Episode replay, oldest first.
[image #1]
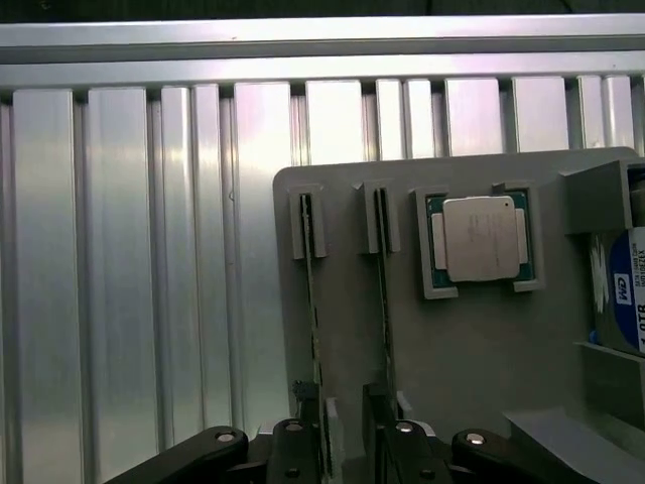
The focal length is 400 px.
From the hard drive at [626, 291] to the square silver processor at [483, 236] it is 7 cm.
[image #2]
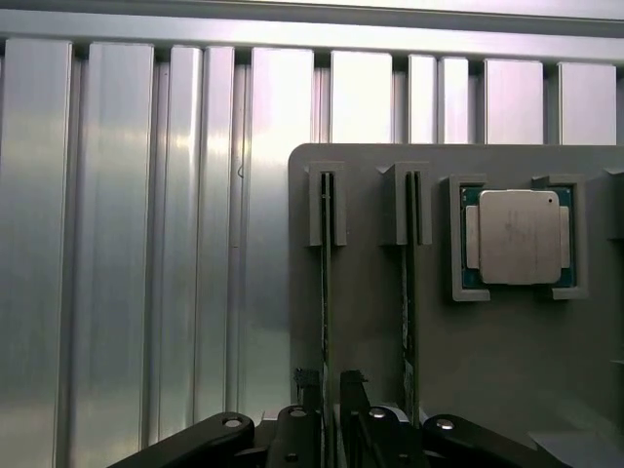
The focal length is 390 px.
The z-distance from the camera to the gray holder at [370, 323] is 18 cm.
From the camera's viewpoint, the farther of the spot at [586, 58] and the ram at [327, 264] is the spot at [586, 58].
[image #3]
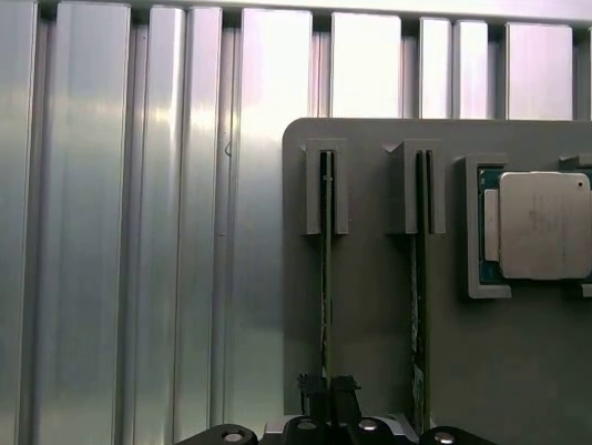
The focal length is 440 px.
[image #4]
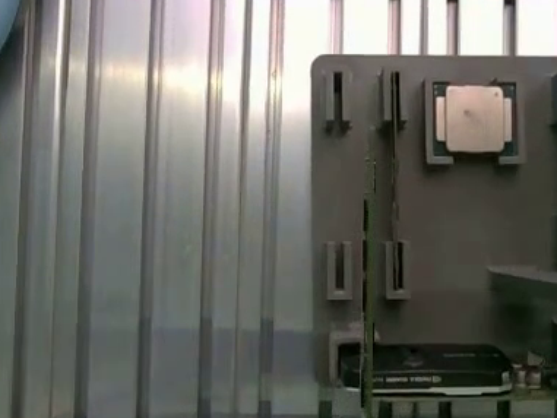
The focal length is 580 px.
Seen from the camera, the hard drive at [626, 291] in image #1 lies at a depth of 19 cm.
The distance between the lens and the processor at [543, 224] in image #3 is 17 cm.
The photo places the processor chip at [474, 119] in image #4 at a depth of 36 cm.
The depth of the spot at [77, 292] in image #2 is 18 cm.
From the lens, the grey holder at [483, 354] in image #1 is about 21 cm away.
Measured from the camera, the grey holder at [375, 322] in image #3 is 18 cm away.
